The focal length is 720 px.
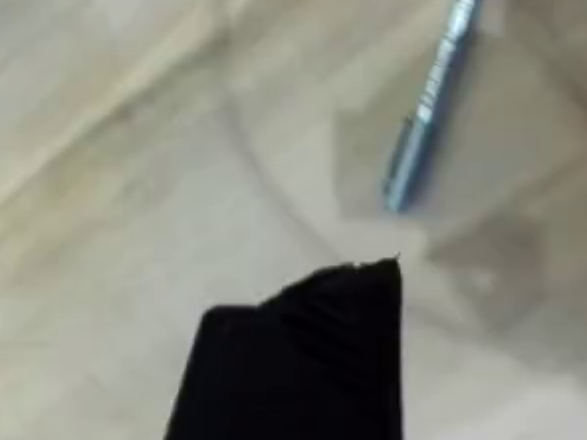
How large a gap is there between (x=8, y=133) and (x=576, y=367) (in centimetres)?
30.1

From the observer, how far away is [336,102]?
332 millimetres

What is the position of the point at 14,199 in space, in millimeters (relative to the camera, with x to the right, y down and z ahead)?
(-138, -10, 389)

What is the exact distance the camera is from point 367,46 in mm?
321

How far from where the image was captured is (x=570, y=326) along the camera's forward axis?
33.4 centimetres

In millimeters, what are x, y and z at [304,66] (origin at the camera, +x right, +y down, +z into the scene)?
(6, -70, 332)

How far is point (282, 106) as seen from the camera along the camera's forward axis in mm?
339

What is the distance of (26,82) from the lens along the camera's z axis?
1.209 ft

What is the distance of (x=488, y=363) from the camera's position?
350 millimetres

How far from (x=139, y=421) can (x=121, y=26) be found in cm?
20.9

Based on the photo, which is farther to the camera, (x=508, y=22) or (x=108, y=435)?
(x=108, y=435)

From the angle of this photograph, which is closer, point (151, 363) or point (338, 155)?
point (338, 155)

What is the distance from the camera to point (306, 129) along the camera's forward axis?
0.34m

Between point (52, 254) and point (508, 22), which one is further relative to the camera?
point (52, 254)

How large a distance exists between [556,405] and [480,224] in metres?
0.10

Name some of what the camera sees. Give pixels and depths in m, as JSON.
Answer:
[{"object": "silvery grey pen", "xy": [449, 50], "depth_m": 0.308}]

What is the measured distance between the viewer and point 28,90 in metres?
0.37

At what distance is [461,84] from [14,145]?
22.1 centimetres
